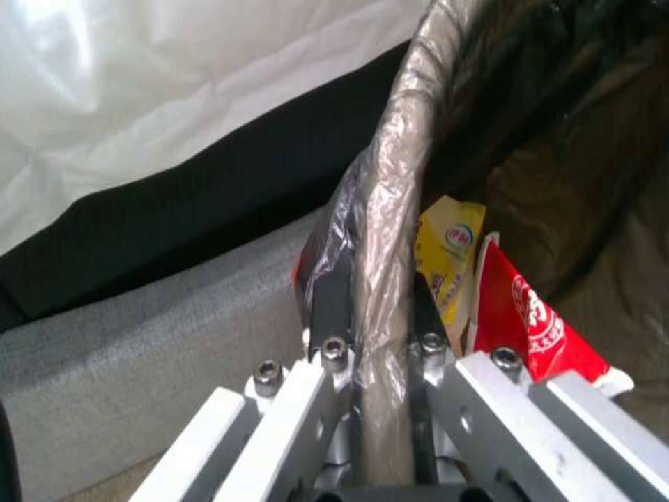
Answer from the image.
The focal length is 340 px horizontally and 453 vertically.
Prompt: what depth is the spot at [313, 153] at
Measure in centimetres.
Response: 33.7 cm.

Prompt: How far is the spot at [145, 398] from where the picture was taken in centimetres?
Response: 35.8 cm.

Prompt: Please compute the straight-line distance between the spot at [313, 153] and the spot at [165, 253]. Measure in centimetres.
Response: 16.1 cm.

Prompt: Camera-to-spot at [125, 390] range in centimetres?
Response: 34.4 cm.

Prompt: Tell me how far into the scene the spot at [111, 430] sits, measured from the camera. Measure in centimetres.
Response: 36.0 cm.

